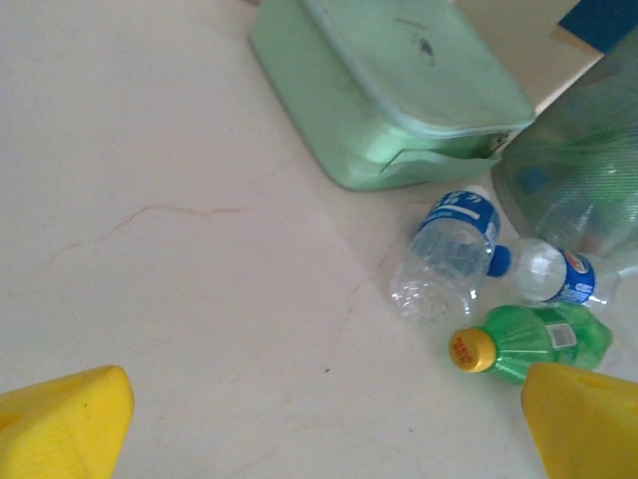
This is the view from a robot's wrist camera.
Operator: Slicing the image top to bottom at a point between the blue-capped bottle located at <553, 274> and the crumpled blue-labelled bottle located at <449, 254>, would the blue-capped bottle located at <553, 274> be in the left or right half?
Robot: right
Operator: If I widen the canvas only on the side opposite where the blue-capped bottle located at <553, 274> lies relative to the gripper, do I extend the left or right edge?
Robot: left
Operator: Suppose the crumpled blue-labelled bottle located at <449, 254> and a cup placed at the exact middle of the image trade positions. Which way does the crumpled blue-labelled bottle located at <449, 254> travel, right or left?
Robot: left
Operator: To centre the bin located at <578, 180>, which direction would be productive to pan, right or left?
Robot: right
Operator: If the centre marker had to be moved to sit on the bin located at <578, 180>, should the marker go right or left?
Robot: right
